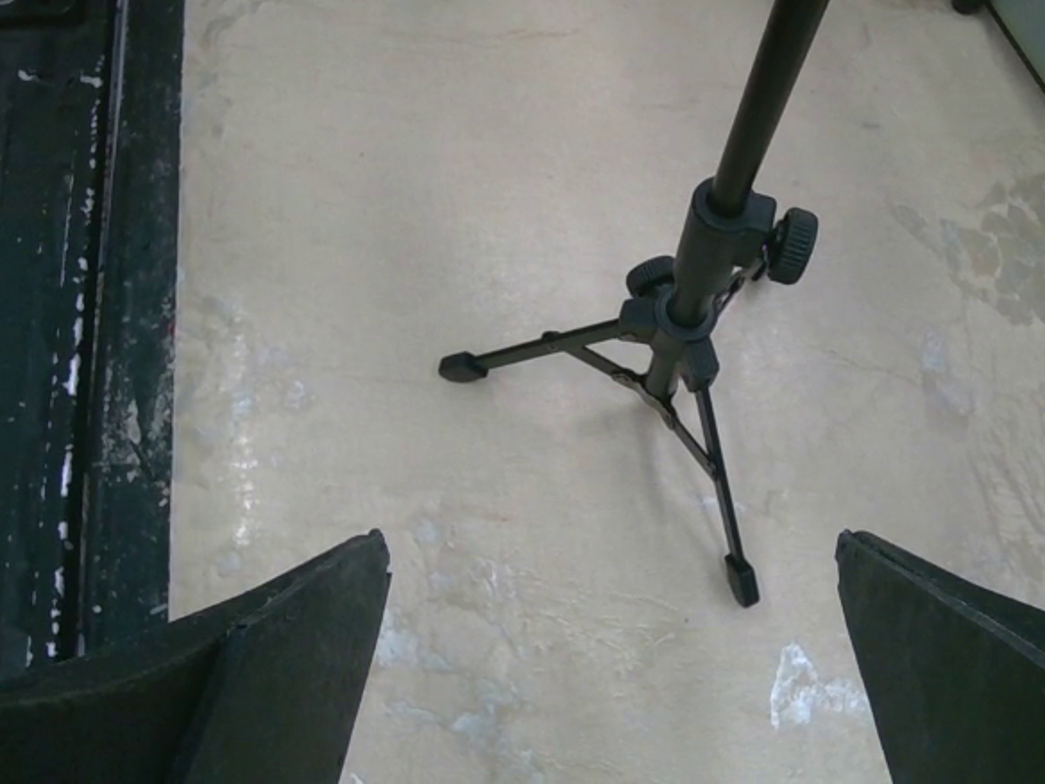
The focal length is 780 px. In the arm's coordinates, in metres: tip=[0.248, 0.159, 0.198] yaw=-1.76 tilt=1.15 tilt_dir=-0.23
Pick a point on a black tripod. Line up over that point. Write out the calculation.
Black tripod: at (739, 247)
Where the gripper would land: (572, 638)
Error right in the image ≈ 0.041 m
Error up in the image ≈ 0.094 m
Image right, in the arm's axes = (cos(yaw), sin(yaw)) = (cos(-1.76), sin(-1.76)) = (-0.188, -0.982)
Image up, in the arm's axes = (-sin(yaw), cos(yaw)) = (0.982, -0.188)
Move = error right × image right + error up × image up = 0.041 × (-0.188, -0.982) + 0.094 × (0.982, -0.188) = (0.085, -0.058) m
New position = tip + move = (0.248, 0.159) + (0.085, -0.058) = (0.333, 0.101) m
Length of the move = √(0.085² + (-0.058)²) = 0.103 m
Lined up to begin with (within 0.02 m)? 0.103 ≥ 0.02, so no
